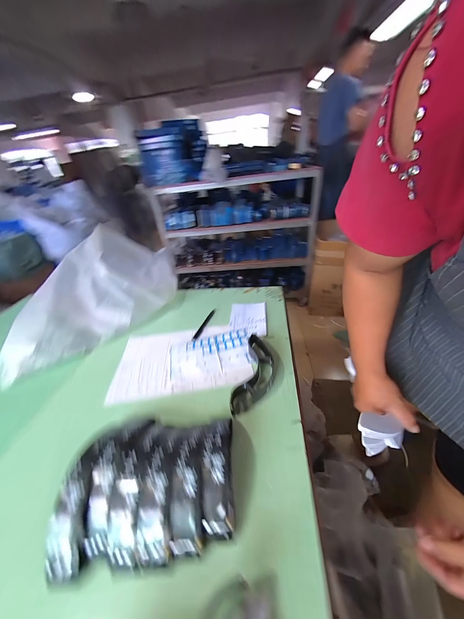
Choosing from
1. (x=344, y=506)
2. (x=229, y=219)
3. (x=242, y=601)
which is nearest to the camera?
(x=242, y=601)

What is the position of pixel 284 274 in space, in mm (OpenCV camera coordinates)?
(431, -293, 1800)

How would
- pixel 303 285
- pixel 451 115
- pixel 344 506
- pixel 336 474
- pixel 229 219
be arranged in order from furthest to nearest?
pixel 303 285
pixel 229 219
pixel 336 474
pixel 344 506
pixel 451 115

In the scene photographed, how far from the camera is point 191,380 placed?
470mm

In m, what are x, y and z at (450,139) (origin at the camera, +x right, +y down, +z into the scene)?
(0.135, -0.105, 0.135)

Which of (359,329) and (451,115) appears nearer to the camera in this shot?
(451,115)

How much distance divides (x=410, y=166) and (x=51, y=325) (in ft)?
2.402

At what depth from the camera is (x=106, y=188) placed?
1.448 metres

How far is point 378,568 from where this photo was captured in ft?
1.344

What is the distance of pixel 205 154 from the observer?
4.607 feet

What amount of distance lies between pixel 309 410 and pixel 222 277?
159.9cm

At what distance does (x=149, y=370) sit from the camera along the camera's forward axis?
50.0 centimetres

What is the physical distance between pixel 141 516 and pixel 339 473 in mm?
451

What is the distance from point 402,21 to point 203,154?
1.719 m

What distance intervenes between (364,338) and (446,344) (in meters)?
0.147

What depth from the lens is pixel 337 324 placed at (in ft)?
5.354

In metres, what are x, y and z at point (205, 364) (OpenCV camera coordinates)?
(-0.061, 0.127, 0.503)

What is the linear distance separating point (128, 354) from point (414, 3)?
8.490 feet

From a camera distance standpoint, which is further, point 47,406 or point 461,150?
point 47,406

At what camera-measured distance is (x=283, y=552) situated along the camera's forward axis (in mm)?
260

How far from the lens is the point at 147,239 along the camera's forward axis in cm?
179.3

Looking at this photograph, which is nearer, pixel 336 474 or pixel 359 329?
pixel 359 329

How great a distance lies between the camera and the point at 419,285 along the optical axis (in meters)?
0.405
